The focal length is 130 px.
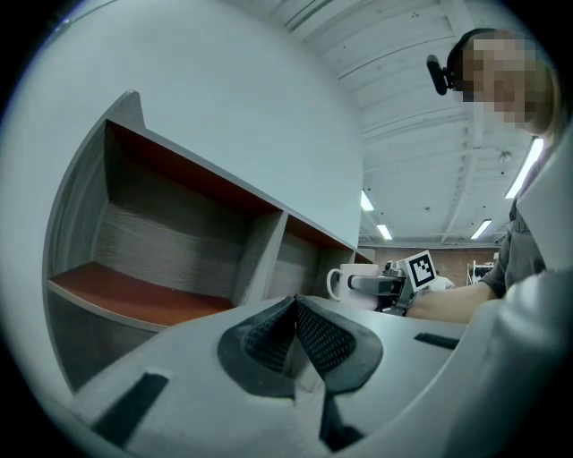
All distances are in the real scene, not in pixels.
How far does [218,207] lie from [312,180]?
365 millimetres

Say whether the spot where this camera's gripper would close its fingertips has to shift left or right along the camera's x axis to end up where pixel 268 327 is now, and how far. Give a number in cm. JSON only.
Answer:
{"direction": "left", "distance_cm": 2.1}

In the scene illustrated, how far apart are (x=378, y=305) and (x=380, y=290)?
0.184 ft

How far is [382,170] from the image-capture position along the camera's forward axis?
190.4 centimetres

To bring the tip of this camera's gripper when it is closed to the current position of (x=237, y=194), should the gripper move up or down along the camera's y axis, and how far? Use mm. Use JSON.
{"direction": "up", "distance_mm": 111}

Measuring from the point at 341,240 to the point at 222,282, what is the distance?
32.7 cm

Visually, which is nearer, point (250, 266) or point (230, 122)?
point (250, 266)

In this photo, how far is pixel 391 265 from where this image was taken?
0.254m

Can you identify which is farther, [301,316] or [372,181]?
[372,181]

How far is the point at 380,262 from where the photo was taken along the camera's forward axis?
466.8 cm

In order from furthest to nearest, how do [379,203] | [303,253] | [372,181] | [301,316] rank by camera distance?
[379,203] → [372,181] → [303,253] → [301,316]

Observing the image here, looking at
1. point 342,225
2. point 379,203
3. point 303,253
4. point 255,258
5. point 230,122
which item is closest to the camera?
point 255,258

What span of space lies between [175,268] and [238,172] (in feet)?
0.870

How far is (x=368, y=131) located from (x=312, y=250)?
1865mm

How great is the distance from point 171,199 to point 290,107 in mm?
540

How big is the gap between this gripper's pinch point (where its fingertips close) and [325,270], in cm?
39.5

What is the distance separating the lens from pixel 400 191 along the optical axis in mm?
2210

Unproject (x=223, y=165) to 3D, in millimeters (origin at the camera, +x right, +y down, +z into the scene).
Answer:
(-159, -156, 293)

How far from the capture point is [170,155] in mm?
129

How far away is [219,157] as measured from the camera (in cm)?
28.6

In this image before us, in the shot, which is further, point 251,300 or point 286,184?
point 286,184

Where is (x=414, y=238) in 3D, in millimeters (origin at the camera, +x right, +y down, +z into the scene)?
(4572, 340, 3884)

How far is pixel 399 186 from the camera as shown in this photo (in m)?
2.087

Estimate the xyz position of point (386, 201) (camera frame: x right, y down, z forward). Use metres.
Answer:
(2.239, -0.630, 2.680)

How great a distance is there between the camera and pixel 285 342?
8.4 cm

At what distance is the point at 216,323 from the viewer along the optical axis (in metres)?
0.064

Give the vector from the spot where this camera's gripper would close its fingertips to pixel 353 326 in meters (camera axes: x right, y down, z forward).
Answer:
(0.025, -0.003, -0.053)
